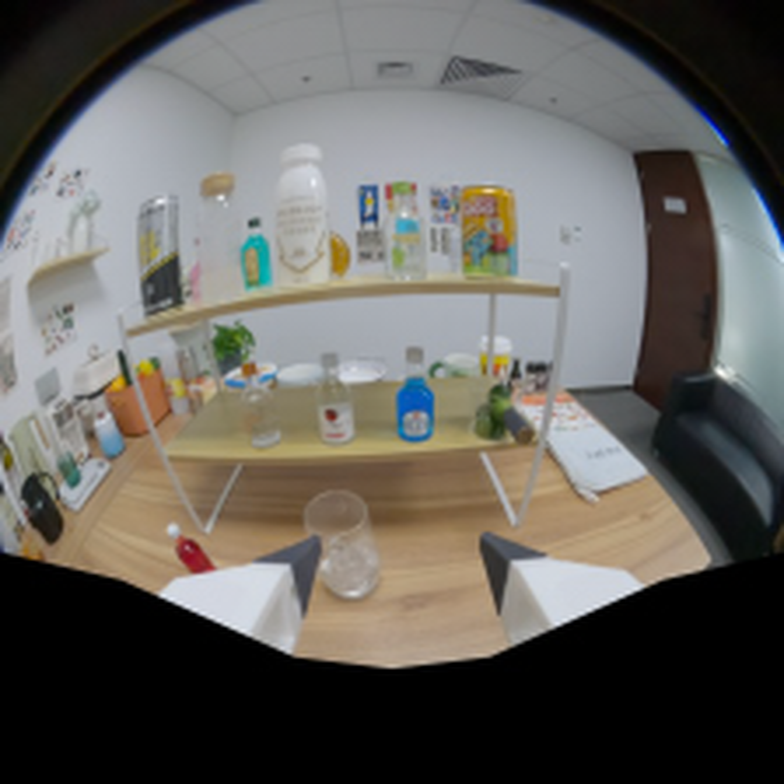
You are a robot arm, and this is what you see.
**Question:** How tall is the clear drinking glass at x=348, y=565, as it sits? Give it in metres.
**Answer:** 0.132 m

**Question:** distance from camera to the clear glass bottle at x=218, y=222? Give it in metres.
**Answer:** 0.229 m

